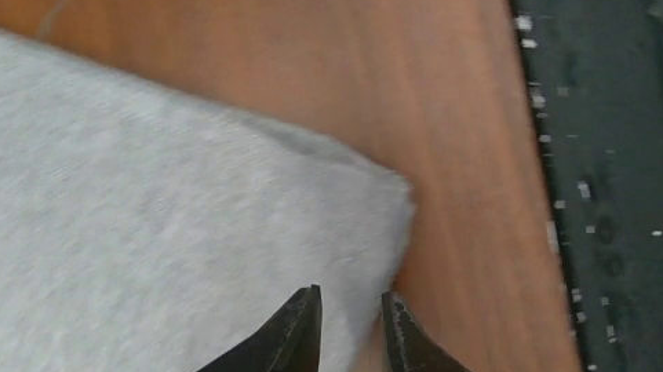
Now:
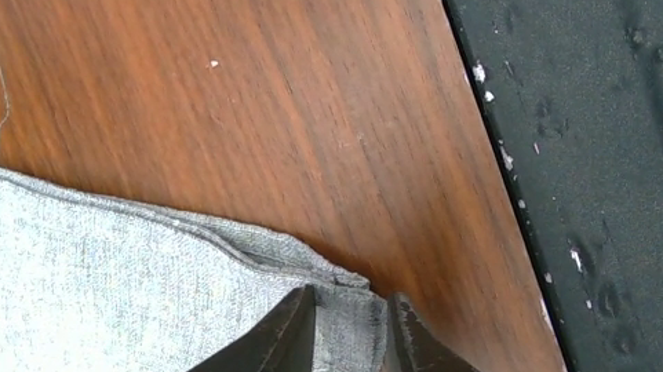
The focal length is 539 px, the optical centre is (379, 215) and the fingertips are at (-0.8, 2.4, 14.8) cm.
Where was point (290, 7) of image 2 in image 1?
out of view
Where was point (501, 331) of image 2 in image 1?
[513, 248]
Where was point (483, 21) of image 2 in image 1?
out of view
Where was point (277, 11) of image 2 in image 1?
out of view
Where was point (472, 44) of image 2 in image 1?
out of view
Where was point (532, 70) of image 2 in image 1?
[568, 27]
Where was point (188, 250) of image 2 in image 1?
[231, 140]
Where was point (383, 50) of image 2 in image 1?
out of view
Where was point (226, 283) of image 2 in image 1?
[264, 173]
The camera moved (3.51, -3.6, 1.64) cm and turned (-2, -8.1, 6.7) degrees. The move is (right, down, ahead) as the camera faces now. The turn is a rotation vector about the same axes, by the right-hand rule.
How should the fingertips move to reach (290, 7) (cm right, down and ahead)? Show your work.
Match in image 1: out of view, so can't triangulate
Depth by eye: about 15.8 cm
Right of the camera = (x - centre x) * depth / focal length = (290 - 379) * 15.8 / 539 = -2.6 cm
Down from the camera = (y - centre y) * depth / focal length = (7 - 215) * 15.8 / 539 = -6.1 cm
From the fingertips = (right, down, depth) - fingertips = (-2.6, -6.1, 15.8) - (-0.8, 2.4, 14.8) = (-1.8, -8.5, 1.0) cm
Would closing now pinch that exact spot? no
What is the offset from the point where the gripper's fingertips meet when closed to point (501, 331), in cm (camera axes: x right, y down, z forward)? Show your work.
Match in image 1: (513, 248)
Lens distortion: small
Corrected for the turn = (513, 248) rotated by (2, 8.1, -6.7) degrees = (599, 209)
Disparity in y = 209 - 331 = -122 px
Pixels from centre = 209 - 215 = -6 px
Depth = (focal length * move down - pixels from centre * move ahead) / disparity = (539 * (-3.6) - (-6) * 1.64) / (-122) = (-1940.4 - (-9.84)) / (-122) = -1930.56 / (-122) = 15.8 cm
Right of the camera = (x - centre x) * depth / focal length = (501 - 379) * 15.8 / 539 = 3.6 cm
Down from the camera = (y - centre y) * depth / focal length = (331 - 215) * 15.8 / 539 = 3.4 cm
From the fingertips = (right, down, depth) - fingertips = (3.6, 3.4, 15.8) - (-0.8, 2.4, 14.8) = (4.4, 1.0, 1.0) cm
Would closing now pinch that exact spot? maybe
